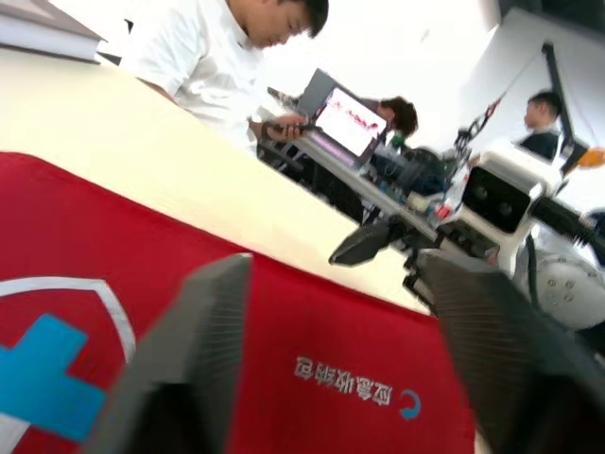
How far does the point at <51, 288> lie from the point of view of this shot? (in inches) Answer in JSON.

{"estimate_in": 5.9}

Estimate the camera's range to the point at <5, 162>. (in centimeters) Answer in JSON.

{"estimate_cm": 19.2}

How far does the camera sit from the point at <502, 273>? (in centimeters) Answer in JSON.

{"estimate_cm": 8.5}

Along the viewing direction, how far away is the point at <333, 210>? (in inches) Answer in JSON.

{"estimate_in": 23.1}

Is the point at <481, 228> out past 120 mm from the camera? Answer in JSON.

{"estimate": true}

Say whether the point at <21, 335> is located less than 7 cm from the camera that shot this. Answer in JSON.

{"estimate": false}

